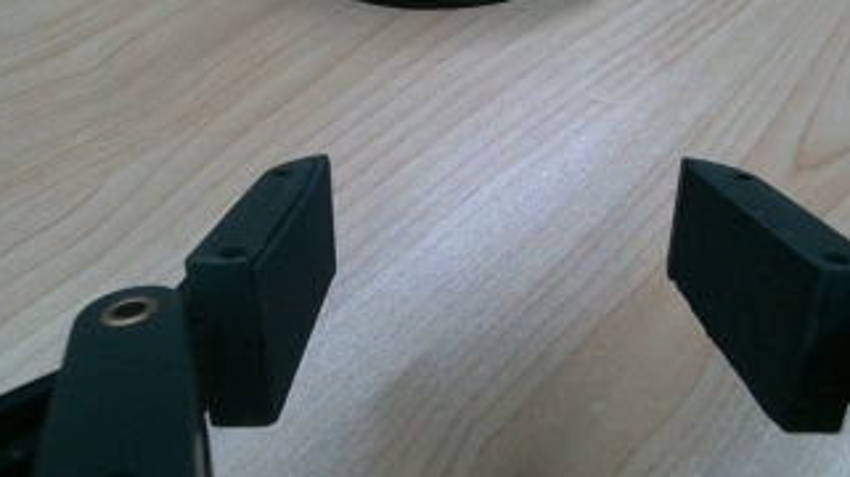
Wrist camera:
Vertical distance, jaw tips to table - 31 millimetres
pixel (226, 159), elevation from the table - 0 millimetres
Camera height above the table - 129 millimetres
